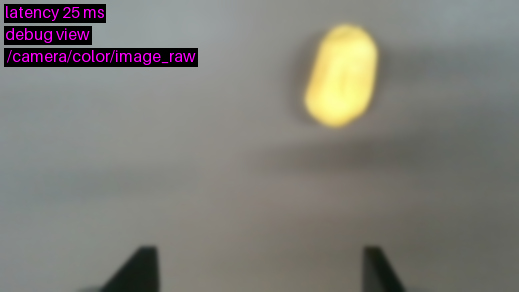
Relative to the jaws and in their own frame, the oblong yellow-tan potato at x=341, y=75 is 6.1 cm right, 10.4 cm up and 14.9 cm forward.
